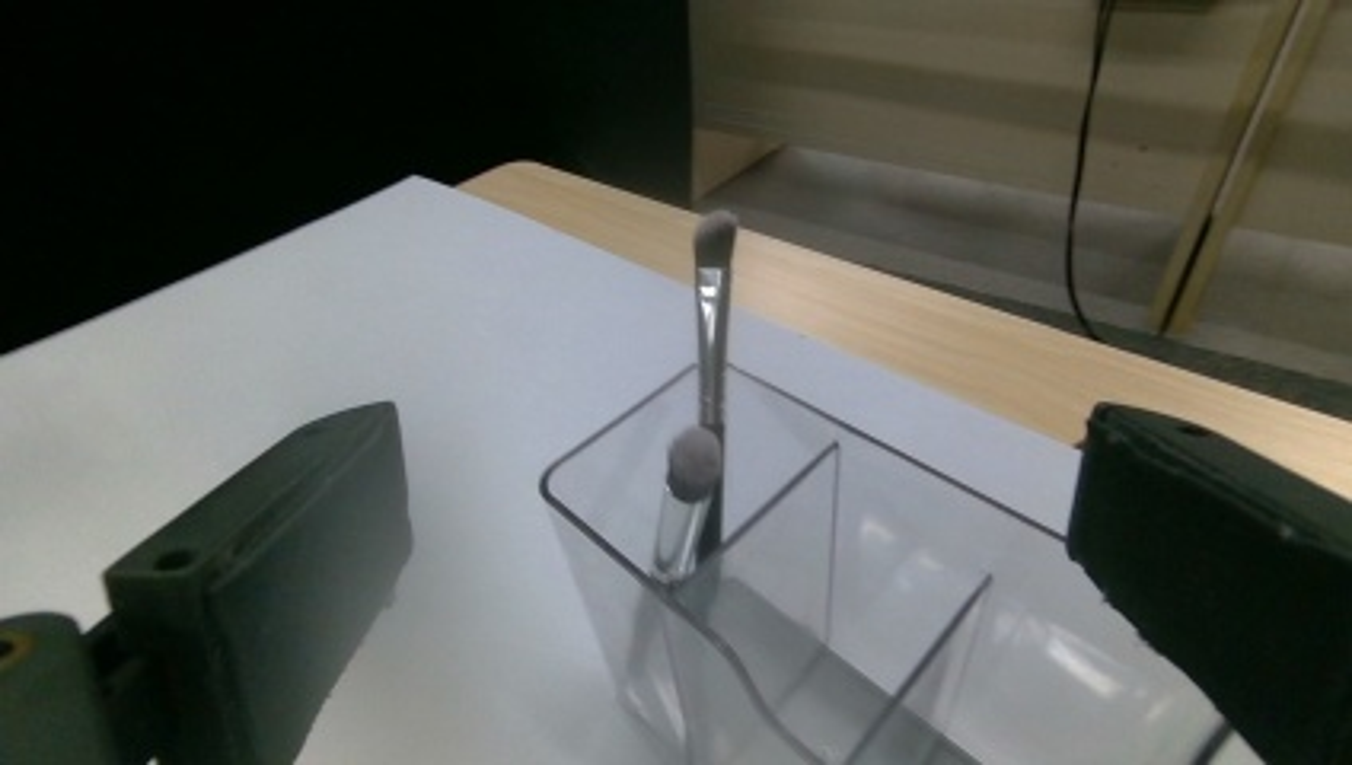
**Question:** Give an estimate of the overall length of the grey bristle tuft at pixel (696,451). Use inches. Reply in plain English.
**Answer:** From one end to the other, the grey bristle tuft at pixel (696,451) is roughly 0.4 inches.

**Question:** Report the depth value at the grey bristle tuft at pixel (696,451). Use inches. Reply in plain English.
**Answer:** The estimated depth of the grey bristle tuft at pixel (696,451) from the camera is 4.0 inches.

